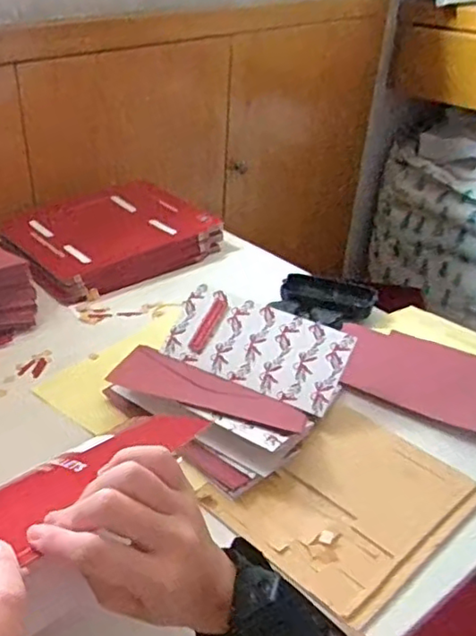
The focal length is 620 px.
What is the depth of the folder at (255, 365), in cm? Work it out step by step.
Endpoints: (351, 337), (220, 487)
Real size ~ 18.9 cm
Size in the image = sqrt((351 - 220)**2 + (487 - 337)**2) = 199 px
Depth = focal length * real size / size in the image = 620 * 18.9 / 199 = 58.9 cm
